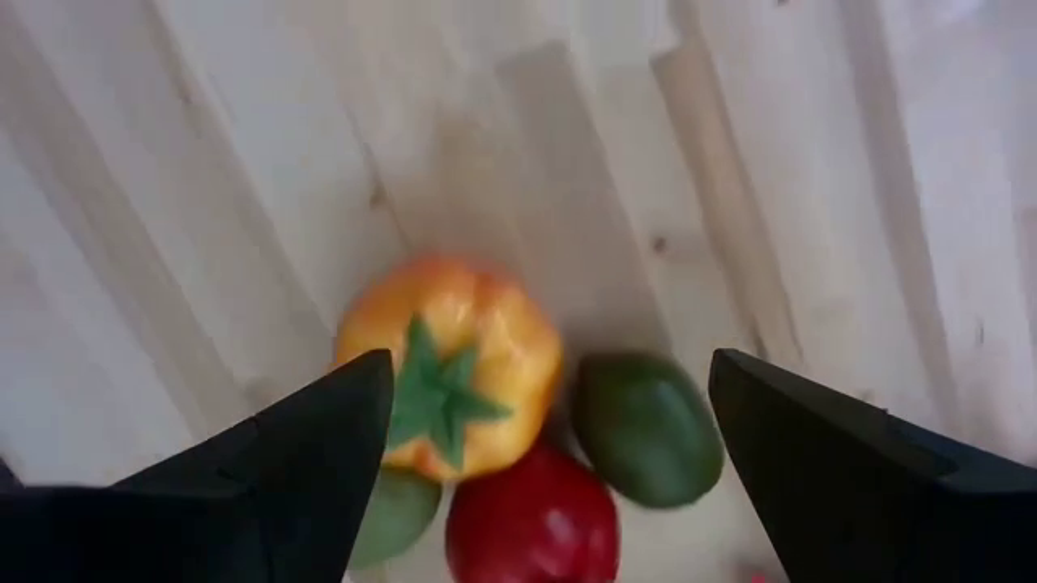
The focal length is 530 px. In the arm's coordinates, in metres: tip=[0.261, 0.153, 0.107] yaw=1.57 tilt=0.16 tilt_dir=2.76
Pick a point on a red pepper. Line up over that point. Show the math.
Red pepper: pixel (535, 520)
Where the gripper would land: (525, 272)
Gap right in the picture ≈ 0.000 m
Gap up in the picture ≈ -0.079 m
Picture right, in the arm's axes = (cos(yaw), sin(yaw)) = (cos(1.57), sin(1.57)) = (0.001, 1.000)
Picture up, in the arm's axes = (-sin(yaw), cos(yaw)) = (-1.000, 0.001)
Move = gap right × picture right + gap up × picture up = 0.000 × (0.001, 1.000) + (-0.079) × (-1.000, 0.001) = (0.079, 0.000) m
New position = tip + move = (0.261, 0.153) + (0.079, 0.000) = (0.340, 0.153) m
Length of the move = √(0.079² + 0.000²) = 0.079 m
Lined up before moving (within 0.02 m)? 0.079 ≥ 0.02, so no
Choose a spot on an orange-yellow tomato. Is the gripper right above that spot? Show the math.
Orange-yellow tomato: pixel (477, 310)
Where the gripper would land: (525, 272)
Gap right in the picture ≈ -0.020 m
Gap up in the picture ≈ -0.003 m
Picture right, in the arm's axes = (cos(yaw), sin(yaw)) = (cos(1.57), sin(1.57)) = (0.001, 1.000)
Picture up, in the arm's axes = (-sin(yaw), cos(yaw)) = (-1.000, 0.001)
Move = gap right × picture right + gap up × picture up = -0.020 × (0.001, 1.000) + (-0.003) × (-1.000, 0.001) = (0.003, -0.020) m
New position = tip + move = (0.261, 0.153) + (0.003, -0.020) = (0.264, 0.133) m
Length of the move = √(0.003² + (-0.020)²) = 0.02022 m
Lined up (within 0.02 m)? 0.02022 ≥ 0.02, so no
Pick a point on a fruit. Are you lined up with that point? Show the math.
Fruit: pixel (642, 420)
Where the gripper would land: (525, 272)
Gap right in the picture ≈ 0.042 m
Gap up in the picture ≈ -0.050 m
Picture right, in the arm's axes = (cos(yaw), sin(yaw)) = (cos(1.57), sin(1.57)) = (0.001, 1.000)
Picture up, in the arm's axes = (-sin(yaw), cos(yaw)) = (-1.000, 0.001)
Move = gap right × picture right + gap up × picture up = 0.042 × (0.001, 1.000) + (-0.050) × (-1.000, 0.001) = (0.050, 0.042) m
New position = tip + move = (0.261, 0.153) + (0.050, 0.042) = (0.311, 0.195) m
Length of the move = √(0.050² + 0.042²) = 0.065 m
Lined up (within 0.02 m)? 0.065 ≥ 0.02, so no
